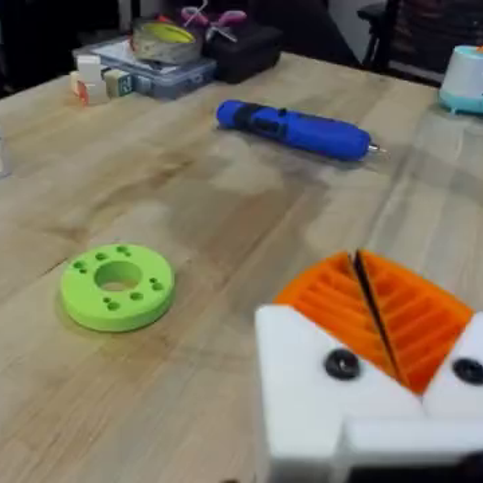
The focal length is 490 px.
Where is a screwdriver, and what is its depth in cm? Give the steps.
Location: (325, 136)
Opposite edges: (293, 146), (302, 113)
Size in pixels = √((302 - 293)² + (146 - 113)²) = 34 px
Real size ≈ 4.3 cm
Depth = focal length · real size / size in pixels = 490 · 4.3 / 34 = 62.0 cm
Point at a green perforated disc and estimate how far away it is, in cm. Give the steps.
Location: (120, 277)
Opposite edges: (61, 287), (173, 287)
Size in pixels = 173 - 61 = 112 px
Real size ≈ 8.6 cm
Depth = focal length · real size / size in pixels = 490 · 8.6 / 112 = 37.6 cm
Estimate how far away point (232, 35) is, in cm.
79.7
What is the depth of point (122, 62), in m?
0.74
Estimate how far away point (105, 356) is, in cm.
34.9
